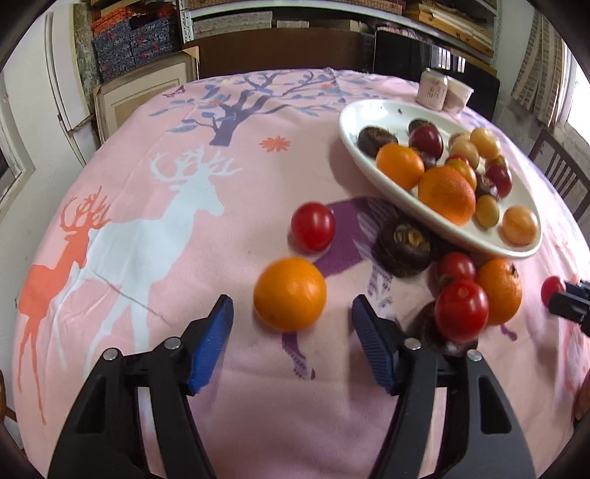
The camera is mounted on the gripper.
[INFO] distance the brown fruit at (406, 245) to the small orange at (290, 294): 8.0 centimeters
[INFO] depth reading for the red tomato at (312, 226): 13.1 centimeters
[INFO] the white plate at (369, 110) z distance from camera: 23.4 centimeters
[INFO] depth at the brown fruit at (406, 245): 12.7 centimeters
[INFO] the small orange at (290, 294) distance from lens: 9.7 centimeters
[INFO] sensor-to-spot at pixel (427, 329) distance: 9.4 centimeters
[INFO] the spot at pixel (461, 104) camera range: 33.2 centimeters
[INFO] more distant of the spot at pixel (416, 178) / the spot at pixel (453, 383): the spot at pixel (416, 178)
